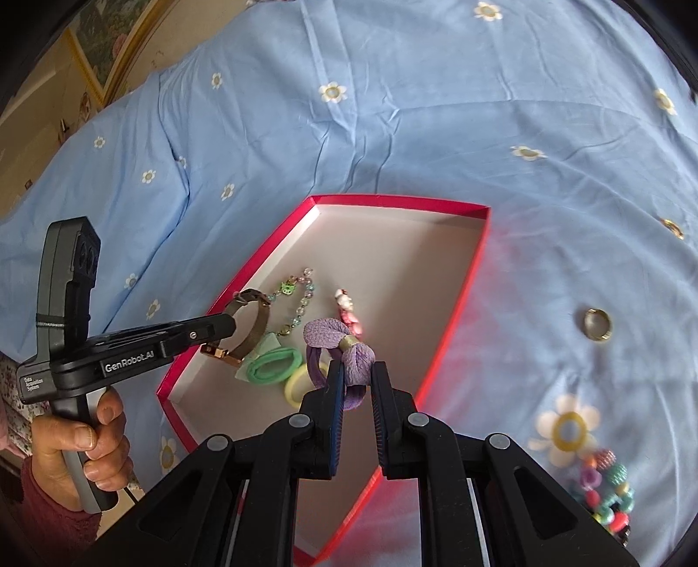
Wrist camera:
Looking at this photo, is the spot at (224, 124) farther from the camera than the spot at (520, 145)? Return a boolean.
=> True
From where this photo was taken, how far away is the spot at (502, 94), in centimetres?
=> 26.5cm.
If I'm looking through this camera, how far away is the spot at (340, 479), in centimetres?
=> 13.6cm.
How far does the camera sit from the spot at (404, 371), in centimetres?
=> 16.8cm.
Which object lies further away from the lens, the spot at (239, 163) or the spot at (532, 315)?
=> The spot at (239, 163).
